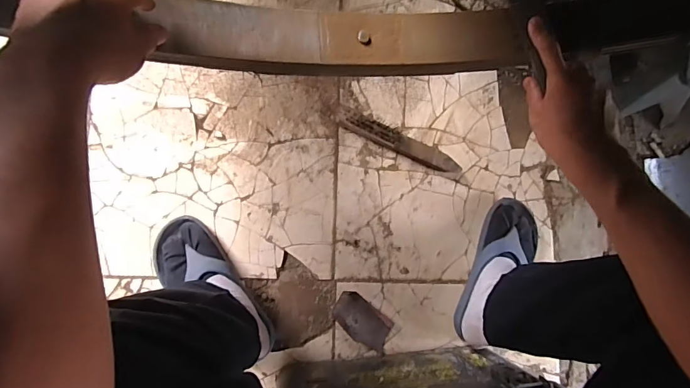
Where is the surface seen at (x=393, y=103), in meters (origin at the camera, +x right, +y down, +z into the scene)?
(0.084, -0.157, 0.729)

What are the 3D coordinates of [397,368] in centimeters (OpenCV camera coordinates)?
(7.6, 25.2, 60.9)

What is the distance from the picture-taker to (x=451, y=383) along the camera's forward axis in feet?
1.759

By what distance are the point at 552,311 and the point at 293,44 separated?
0.429m

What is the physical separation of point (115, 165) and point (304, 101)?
314 millimetres

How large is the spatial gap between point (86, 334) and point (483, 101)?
2.324 ft

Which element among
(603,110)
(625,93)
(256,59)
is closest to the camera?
(603,110)

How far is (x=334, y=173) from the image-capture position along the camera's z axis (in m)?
0.706

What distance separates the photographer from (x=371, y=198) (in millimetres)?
711

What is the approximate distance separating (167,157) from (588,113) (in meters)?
0.580

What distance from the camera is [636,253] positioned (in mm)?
333

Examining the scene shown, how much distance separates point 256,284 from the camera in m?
0.680

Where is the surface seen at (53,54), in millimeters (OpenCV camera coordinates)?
(-169, -80, 243)

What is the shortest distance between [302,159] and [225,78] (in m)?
0.181

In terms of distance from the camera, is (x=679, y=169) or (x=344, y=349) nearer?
(x=344, y=349)

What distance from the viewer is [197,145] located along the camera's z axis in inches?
26.75

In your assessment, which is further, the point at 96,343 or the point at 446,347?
the point at 446,347

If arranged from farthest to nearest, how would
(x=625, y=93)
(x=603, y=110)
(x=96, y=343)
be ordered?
1. (x=625, y=93)
2. (x=603, y=110)
3. (x=96, y=343)

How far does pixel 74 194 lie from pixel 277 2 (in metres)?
0.576

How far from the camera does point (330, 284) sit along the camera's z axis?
2.266 feet

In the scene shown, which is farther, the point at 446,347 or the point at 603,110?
the point at 446,347

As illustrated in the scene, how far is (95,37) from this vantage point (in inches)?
10.46

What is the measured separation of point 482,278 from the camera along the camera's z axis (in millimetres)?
654
